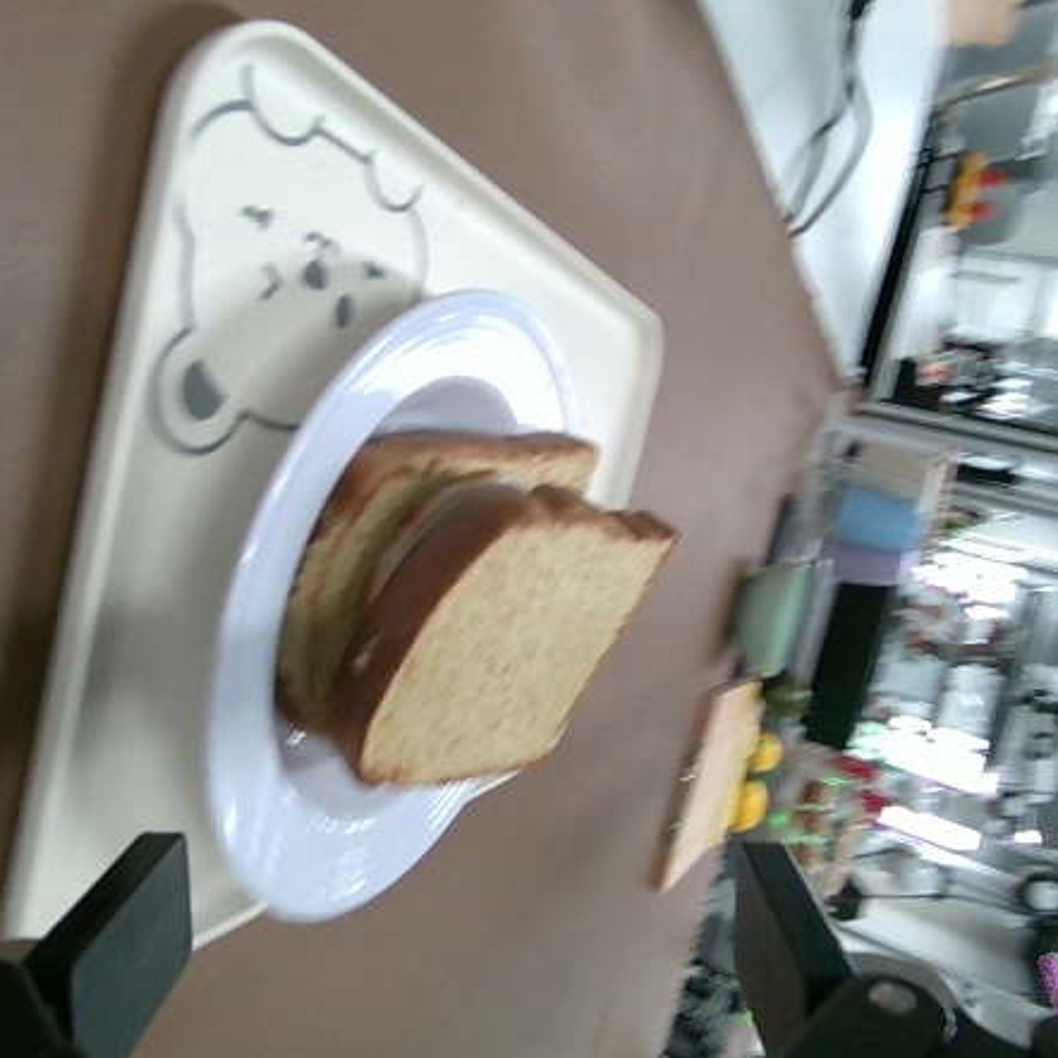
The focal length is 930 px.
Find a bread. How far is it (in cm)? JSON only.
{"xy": [482, 637], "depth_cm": 30.1}
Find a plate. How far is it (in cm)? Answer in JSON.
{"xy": [317, 841], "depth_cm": 31.1}
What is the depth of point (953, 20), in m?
1.392
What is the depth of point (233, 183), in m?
0.240
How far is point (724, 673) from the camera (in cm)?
109.5
